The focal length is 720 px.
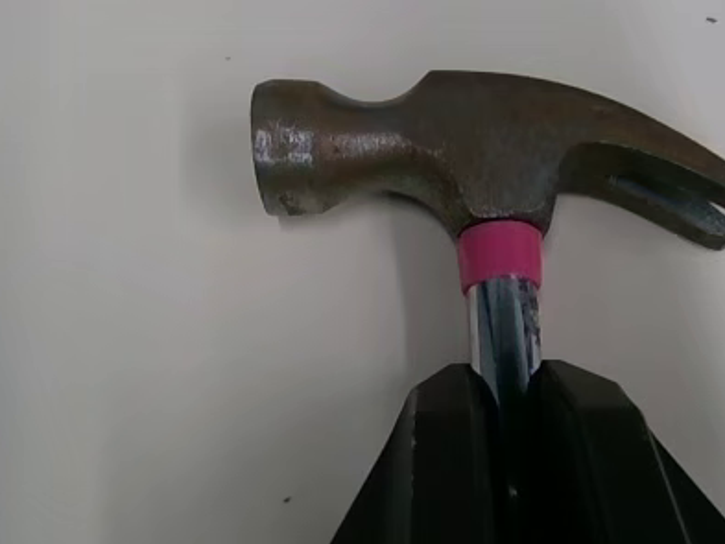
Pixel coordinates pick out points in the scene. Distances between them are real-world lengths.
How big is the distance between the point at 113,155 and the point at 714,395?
0.328 ft

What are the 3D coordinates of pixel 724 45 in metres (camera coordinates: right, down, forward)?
(0.063, -0.040, 0.122)

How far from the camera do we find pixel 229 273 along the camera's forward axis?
0.112 m

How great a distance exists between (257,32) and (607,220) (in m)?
0.067

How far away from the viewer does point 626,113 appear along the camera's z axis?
0.338 ft

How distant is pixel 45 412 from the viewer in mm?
105

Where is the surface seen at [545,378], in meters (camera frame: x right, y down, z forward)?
(0.023, 0.013, 0.087)

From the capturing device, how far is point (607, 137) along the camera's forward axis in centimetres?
10.3

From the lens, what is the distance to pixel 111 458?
102 millimetres

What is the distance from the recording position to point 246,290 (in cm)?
11.1

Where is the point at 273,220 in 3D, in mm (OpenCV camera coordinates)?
(-14, -8, 116)

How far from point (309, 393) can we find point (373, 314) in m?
0.015

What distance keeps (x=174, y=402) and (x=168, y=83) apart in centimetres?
5.4

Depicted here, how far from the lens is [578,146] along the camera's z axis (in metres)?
0.103

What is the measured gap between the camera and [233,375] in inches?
4.16

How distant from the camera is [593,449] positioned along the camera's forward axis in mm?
68

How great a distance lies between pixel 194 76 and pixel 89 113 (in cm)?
1.8

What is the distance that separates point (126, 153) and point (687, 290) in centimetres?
9.1

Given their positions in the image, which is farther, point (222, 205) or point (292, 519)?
point (222, 205)
